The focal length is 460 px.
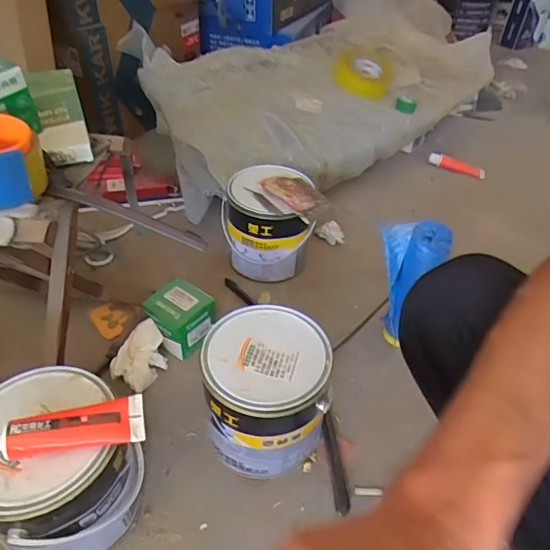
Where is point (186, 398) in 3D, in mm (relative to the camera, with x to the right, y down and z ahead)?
(-129, 180, 668)

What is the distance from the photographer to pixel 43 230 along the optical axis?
434 millimetres

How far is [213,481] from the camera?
1.913 ft

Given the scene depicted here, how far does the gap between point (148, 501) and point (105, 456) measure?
148 millimetres

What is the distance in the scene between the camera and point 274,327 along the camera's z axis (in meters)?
0.566

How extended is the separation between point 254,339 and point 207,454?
185 mm

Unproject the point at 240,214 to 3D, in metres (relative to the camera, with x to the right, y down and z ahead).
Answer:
(-0.058, -0.101, 0.767)

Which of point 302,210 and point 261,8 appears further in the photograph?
point 261,8

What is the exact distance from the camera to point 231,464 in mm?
581

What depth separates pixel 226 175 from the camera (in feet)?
2.810

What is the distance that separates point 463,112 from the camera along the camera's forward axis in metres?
1.466

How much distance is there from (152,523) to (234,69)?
0.915 meters

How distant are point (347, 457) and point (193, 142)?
61.4 centimetres

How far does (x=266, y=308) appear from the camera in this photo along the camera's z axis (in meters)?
0.587

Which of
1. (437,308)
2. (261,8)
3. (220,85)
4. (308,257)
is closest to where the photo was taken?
(437,308)

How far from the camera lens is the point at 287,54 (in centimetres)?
106.1

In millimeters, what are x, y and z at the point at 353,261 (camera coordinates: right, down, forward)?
(155, -26, 902)

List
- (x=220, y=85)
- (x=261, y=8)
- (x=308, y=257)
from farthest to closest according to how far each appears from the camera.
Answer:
(x=261, y=8)
(x=220, y=85)
(x=308, y=257)

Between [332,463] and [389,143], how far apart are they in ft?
2.455

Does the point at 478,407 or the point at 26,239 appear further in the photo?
the point at 26,239

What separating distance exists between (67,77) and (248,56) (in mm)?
541

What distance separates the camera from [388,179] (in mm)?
1153
